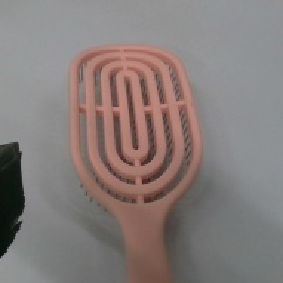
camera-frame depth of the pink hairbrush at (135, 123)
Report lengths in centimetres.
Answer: 19.0
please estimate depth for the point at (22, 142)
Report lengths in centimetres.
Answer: 20.8
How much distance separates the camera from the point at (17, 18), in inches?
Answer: 10.3
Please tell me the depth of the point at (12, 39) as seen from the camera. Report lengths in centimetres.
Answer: 25.0
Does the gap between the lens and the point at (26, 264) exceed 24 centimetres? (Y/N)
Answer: N
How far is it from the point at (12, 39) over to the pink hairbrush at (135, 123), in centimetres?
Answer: 13.6
